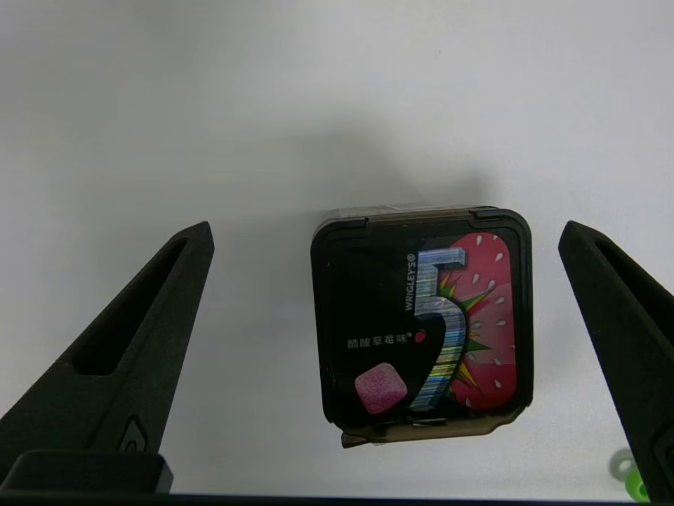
the small black gum box at (420, 327) range from camera (cm) = 9
camera depth of the spot at pixel (662, 485) (cm) = 7
depth of the spot at pixel (576, 360) (cm) = 17
estimated 3D distance, the spot at pixel (309, 57) to the small black gum box at (420, 327) (cm) = 11
depth reading for the spot at pixel (50, 204) (cm) = 16
the spot at pixel (1, 143)–the spot at pixel (576, 360) distance (cm) = 22
